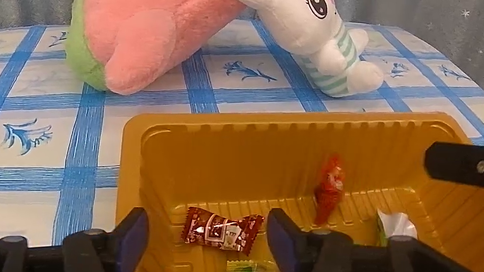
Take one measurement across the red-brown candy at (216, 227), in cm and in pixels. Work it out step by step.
Real size ~ 4.9 cm
Edge pixels: (184, 221), (256, 236)
Apparent size = sqrt((256 - 184)**2 + (236 - 221)**2) = 74 px
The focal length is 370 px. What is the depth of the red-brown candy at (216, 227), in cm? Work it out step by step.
Depth = focal length * real size / apparent size = 370 * 4.9 / 74 = 24.5 cm
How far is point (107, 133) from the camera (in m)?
0.331
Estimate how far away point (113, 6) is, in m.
0.321
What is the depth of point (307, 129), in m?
0.252
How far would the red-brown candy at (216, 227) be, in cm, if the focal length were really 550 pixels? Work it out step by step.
Depth = focal length * real size / apparent size = 550 * 4.9 / 74 = 36.4 cm
